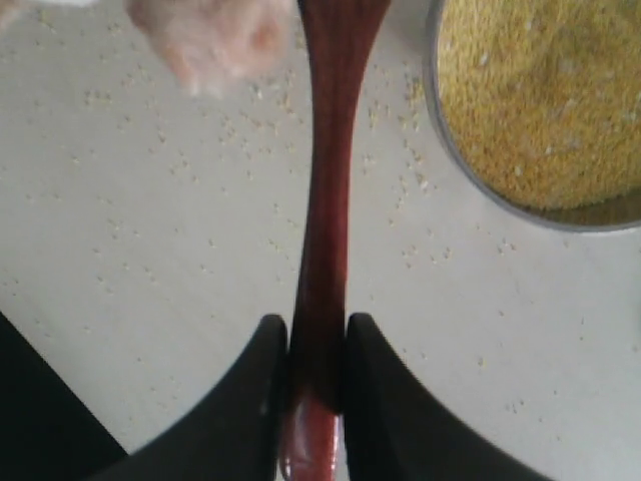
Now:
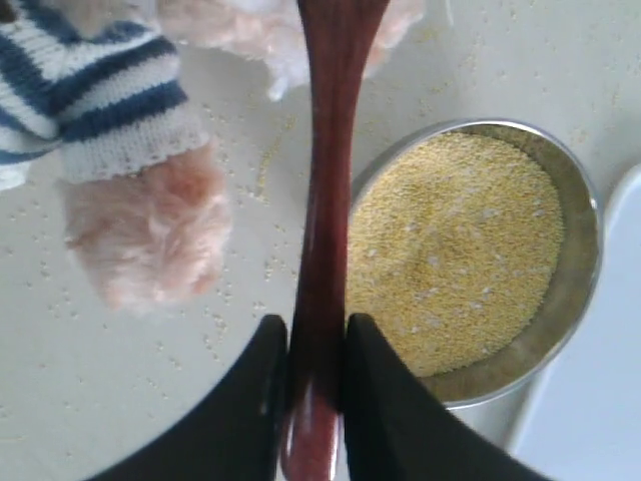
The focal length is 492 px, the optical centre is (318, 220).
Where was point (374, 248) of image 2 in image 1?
[485, 52]
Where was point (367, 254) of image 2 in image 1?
[477, 60]
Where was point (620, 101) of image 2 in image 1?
out of view
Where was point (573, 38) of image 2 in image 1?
out of view
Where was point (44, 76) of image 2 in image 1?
out of view
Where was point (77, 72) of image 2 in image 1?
out of view
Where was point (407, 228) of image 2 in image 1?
[527, 27]
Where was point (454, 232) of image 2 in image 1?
[591, 26]
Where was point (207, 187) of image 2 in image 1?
out of view
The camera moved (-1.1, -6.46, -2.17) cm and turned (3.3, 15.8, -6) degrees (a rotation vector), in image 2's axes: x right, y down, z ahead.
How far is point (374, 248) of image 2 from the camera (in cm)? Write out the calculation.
In image 1: (485, 52)
Lens distortion: small
With the camera's turn undone = (485, 52) rotated by (-3.3, -15.8, 6) degrees = (356, 102)
Shift in y = 102 - 248 = -146 px
Pixels from centre = 102 - 220 = -118 px
Depth = (focal length × move down - pixels from centre × move ahead) / shift = (492 × (-6.46) - (-118) × (-2.17)) / (-146) = (-3178.32 - 256.06) / (-146) = -3434.38 / (-146) = 23.5 cm
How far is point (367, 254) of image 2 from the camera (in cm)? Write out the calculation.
In image 1: (477, 60)
Lens distortion: small
With the camera's turn undone = (477, 60) rotated by (-3.3, -15.8, 6) degrees = (348, 108)
Shift in y = 108 - 254 = -146 px
Pixels from centre = 108 - 220 = -112 px
Depth = (focal length × move down - pixels from centre × move ahead) / shift = (492 × (-6.46) - (-112) × (-2.17)) / (-146) = (-3178.32 - 243.04) / (-146) = -3421.36 / (-146) = 23.4 cm
